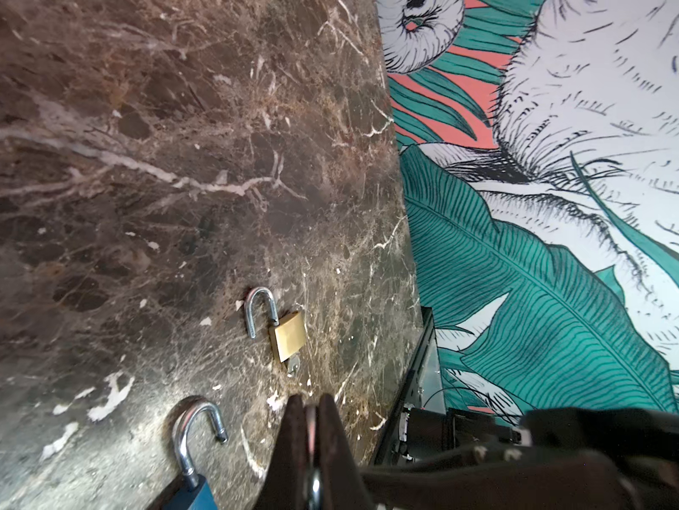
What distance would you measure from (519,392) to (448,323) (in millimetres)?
196

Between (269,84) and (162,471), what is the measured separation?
0.873 ft

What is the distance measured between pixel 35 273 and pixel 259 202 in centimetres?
14.0

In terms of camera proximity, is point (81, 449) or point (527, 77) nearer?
point (81, 449)

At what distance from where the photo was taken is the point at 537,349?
0.651 meters

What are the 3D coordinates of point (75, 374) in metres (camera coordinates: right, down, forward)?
(-0.115, 0.049, 0.115)

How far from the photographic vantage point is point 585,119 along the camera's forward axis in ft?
1.699

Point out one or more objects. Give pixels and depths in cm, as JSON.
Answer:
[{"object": "open-shackled brass padlock", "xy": [288, 336], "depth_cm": 23.0}, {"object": "key", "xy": [311, 426], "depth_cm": 7.8}, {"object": "worktop", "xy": [132, 177], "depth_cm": 13.8}]

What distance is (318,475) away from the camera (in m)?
0.069

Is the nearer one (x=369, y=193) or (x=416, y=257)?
(x=369, y=193)

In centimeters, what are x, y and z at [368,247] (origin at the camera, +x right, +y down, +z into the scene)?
(3.9, -1.1, 41.4)

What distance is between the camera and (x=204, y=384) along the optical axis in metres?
0.171

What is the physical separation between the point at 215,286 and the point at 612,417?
0.188 meters

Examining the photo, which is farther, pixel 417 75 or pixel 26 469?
pixel 417 75

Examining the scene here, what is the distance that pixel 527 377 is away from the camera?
677 mm

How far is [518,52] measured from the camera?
20.84 inches

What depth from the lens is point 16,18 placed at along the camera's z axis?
10.1 cm

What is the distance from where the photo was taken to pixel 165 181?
0.506 feet
